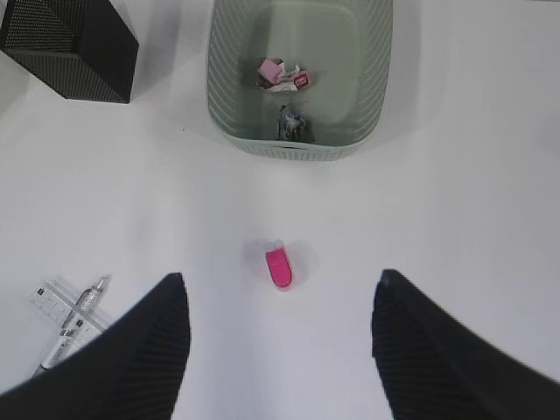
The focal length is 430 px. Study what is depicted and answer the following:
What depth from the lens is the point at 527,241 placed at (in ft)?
1.362

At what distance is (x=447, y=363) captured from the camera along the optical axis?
0.244ft

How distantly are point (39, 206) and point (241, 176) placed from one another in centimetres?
20.9

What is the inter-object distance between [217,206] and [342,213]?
0.127 m

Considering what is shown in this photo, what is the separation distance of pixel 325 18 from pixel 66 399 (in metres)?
0.468

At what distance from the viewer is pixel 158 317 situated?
0.093 m

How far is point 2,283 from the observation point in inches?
16.97

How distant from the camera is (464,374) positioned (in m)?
0.071

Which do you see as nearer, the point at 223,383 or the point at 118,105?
the point at 223,383

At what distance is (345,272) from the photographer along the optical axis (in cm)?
41.8

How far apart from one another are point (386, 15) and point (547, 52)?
195 mm

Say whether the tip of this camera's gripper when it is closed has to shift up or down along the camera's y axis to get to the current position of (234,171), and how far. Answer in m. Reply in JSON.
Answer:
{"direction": "up", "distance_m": 0.047}

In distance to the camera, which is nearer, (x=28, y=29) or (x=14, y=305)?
(x=28, y=29)

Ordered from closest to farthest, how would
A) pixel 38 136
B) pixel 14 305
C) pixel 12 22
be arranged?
pixel 12 22, pixel 14 305, pixel 38 136

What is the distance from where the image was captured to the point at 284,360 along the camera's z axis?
0.405 meters

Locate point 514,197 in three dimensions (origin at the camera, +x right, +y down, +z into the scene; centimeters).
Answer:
(22.8, 0.4, 42.4)

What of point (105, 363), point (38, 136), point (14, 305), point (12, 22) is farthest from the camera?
point (38, 136)

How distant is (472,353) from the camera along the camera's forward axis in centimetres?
7.7

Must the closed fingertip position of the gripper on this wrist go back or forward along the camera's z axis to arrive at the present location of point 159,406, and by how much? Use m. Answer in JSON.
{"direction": "back", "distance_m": 0.026}

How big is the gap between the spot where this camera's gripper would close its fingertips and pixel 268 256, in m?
0.283

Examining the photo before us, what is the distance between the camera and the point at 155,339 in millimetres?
91

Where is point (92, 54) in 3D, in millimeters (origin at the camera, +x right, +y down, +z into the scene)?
(-166, -122, 380)

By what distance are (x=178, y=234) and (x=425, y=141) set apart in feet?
0.879

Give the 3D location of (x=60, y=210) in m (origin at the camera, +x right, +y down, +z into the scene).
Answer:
(-0.226, 0.018, 0.443)

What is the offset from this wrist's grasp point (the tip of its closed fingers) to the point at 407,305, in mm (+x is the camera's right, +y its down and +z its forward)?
(29, -1, -26)

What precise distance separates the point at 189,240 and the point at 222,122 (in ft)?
0.404

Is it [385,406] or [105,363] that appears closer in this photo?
[105,363]
